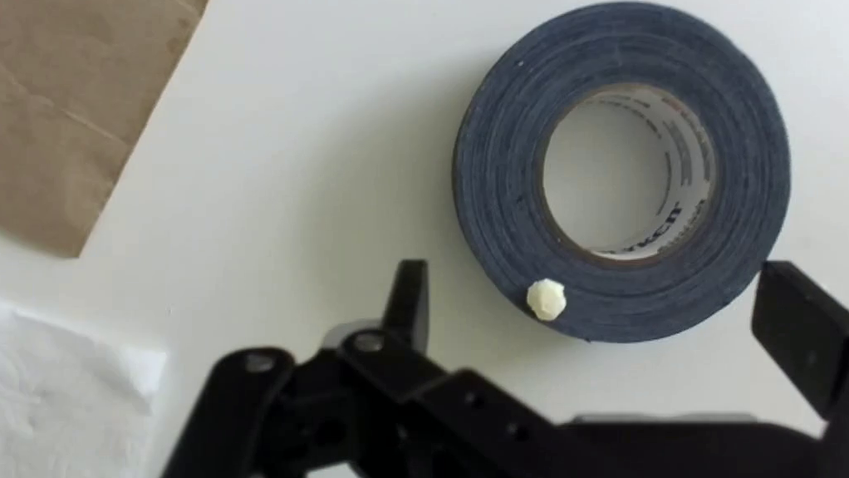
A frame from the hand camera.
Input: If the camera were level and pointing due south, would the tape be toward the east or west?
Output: west
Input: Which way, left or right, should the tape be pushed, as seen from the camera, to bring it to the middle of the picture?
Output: left
